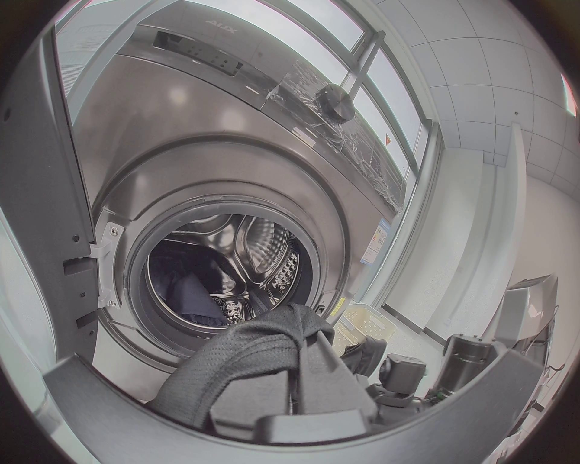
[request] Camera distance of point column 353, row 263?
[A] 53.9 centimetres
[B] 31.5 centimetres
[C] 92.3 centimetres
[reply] [B]
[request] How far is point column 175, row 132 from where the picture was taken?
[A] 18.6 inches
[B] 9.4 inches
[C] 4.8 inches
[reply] [C]
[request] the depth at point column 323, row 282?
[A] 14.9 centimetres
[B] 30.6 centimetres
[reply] [B]
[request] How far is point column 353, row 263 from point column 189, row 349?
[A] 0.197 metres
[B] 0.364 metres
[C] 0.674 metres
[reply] [B]
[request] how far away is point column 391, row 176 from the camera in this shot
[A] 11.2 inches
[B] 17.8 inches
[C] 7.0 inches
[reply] [A]
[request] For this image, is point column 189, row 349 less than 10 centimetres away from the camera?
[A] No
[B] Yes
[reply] [A]
